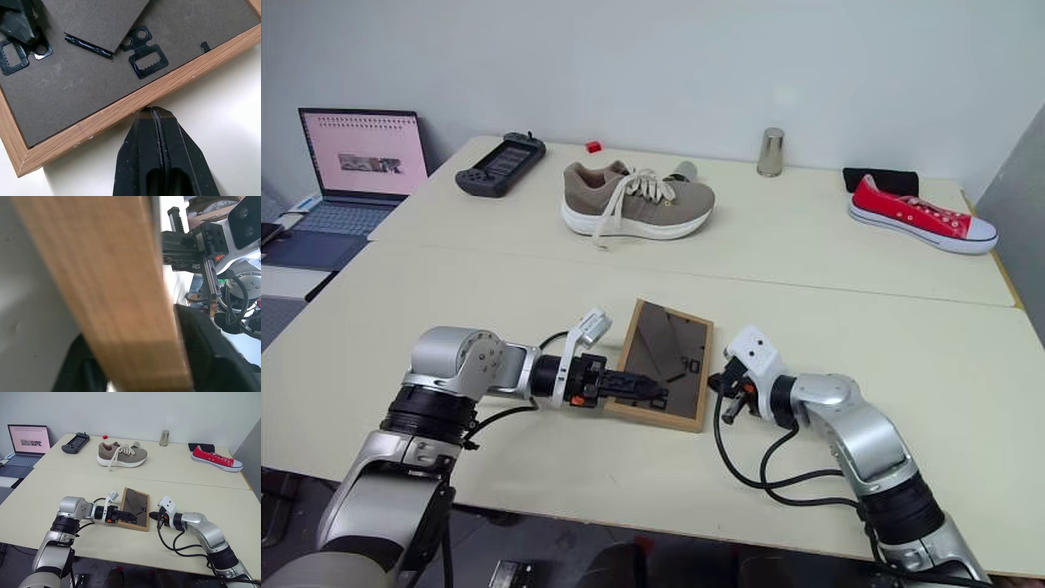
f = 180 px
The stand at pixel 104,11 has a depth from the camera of 4 in.
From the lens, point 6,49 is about 4 in away.
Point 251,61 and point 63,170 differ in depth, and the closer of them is point 63,170.
